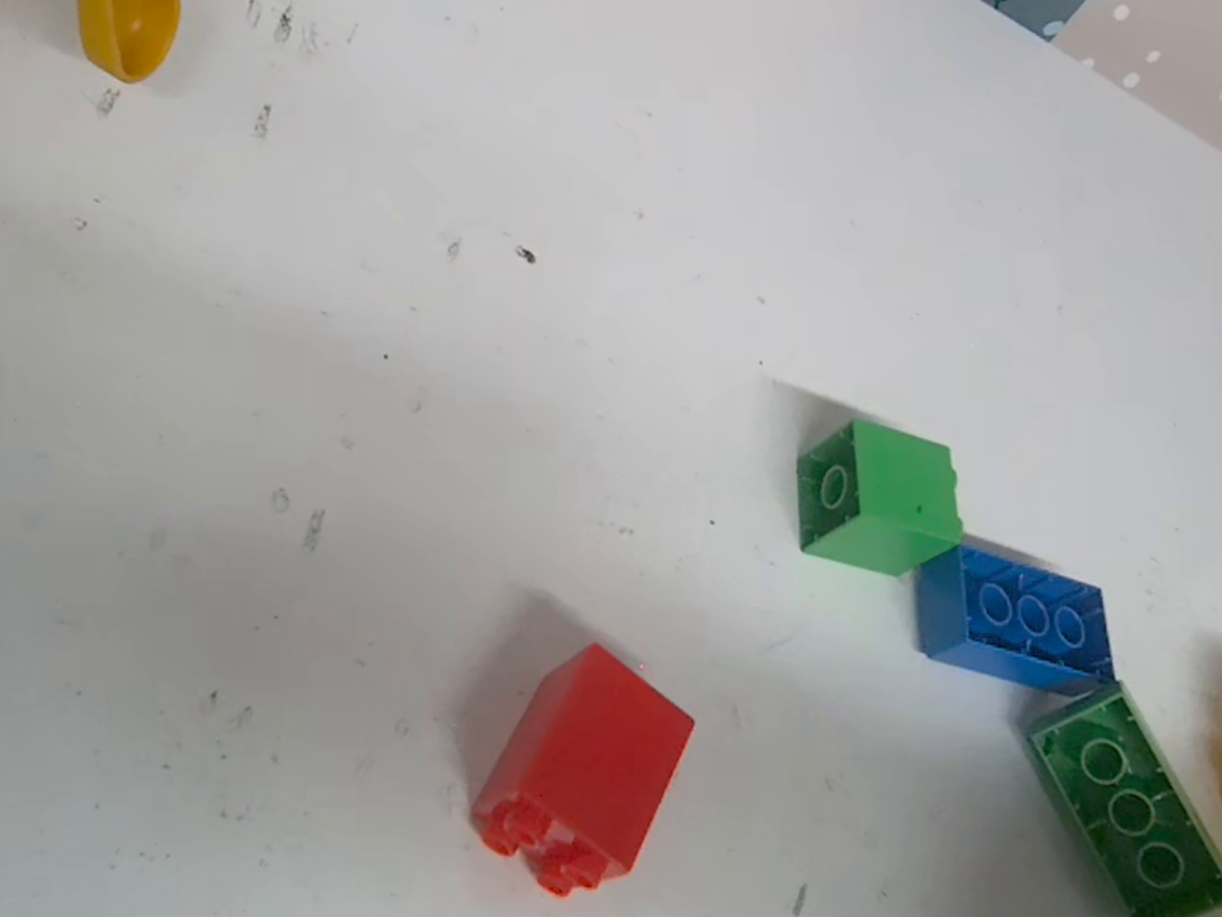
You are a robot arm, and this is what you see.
the green cube located at (x=873, y=483) broader than 10 cm
Answer yes or no. No.
Does the blue brick located at (x=1009, y=619) stretch wider than 2 cm? Answer yes or no. Yes.
Distance of the green cube located at (x=873, y=483) from the lens? No need to be exact. 32 cm.
